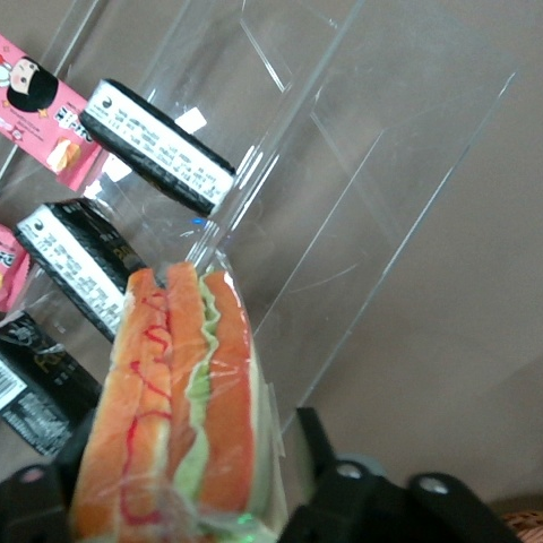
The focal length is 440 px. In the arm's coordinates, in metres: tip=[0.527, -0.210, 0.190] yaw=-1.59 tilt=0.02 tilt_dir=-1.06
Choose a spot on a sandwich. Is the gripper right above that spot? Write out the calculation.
Sandwich: at (178, 385)
Where the gripper would land: (206, 421)
Error right in the image ≈ -0.007 m
Error up in the image ≈ 0.021 m
Image right, in the arm's axes = (cos(yaw), sin(yaw)) = (cos(-1.59), sin(-1.59)) = (-0.019, -1.000)
Image up, in the arm's axes = (-sin(yaw), cos(yaw)) = (1.000, -0.019)
Move = error right · image right + error up · image up = -0.007 · (-0.019, -1.000) + 0.021 · (1.000, -0.019) = (0.021, 0.007) m
Goal = tip + move = (0.527, -0.210) + (0.021, 0.007) = (0.548, -0.203) m
Distance to move = √(0.021² + 0.007²) = 0.022 m
Lined up (within 0.02 m)? 0.022 ≥ 0.02, so no
